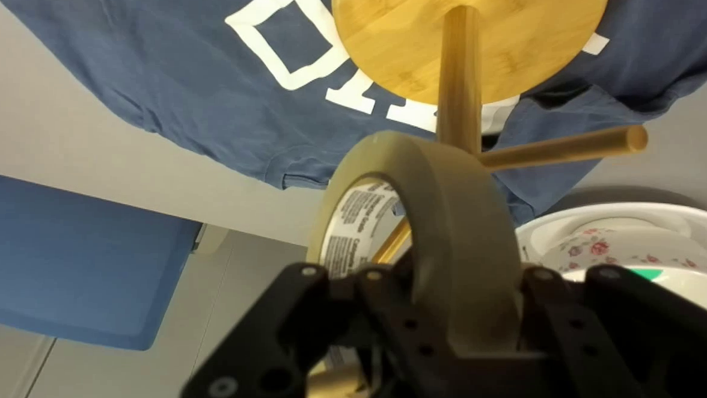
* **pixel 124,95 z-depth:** 41 centimeters
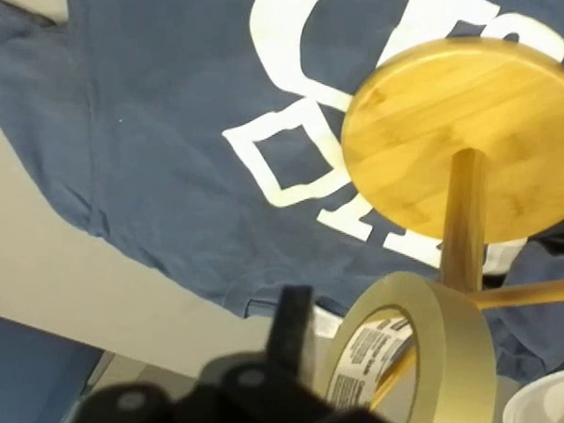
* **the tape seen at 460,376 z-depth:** 25 centimeters
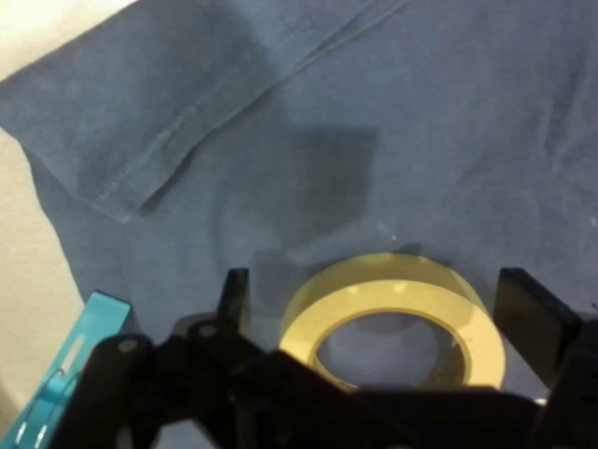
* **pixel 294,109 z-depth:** 20 centimeters
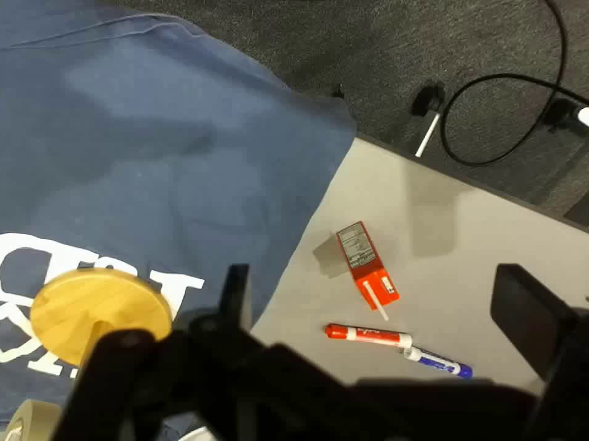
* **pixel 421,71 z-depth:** 115 centimeters
